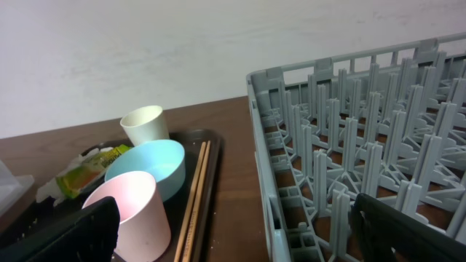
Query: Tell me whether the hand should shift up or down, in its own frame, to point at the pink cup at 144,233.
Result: Down
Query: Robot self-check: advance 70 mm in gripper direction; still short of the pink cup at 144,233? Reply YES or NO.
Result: YES
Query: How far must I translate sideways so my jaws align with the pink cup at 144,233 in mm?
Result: Left: 83 mm
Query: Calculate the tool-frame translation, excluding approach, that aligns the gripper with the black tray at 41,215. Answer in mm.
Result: Left: 296 mm, then down: 200 mm
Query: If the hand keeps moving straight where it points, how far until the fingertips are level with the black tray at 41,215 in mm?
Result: 201 mm
